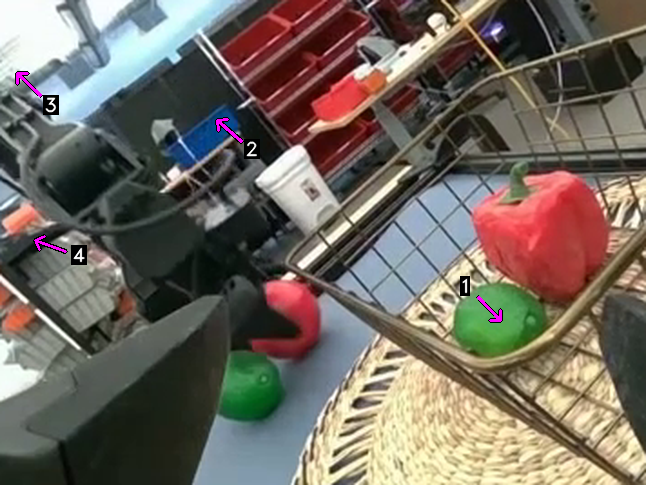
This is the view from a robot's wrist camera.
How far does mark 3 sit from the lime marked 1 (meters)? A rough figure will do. ~4.8 m
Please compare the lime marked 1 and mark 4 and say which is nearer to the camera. The lime marked 1
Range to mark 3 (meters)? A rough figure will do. ~4.4 m
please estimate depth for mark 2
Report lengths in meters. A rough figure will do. ~4.0 m
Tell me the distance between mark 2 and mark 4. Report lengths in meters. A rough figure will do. ~1.7 m
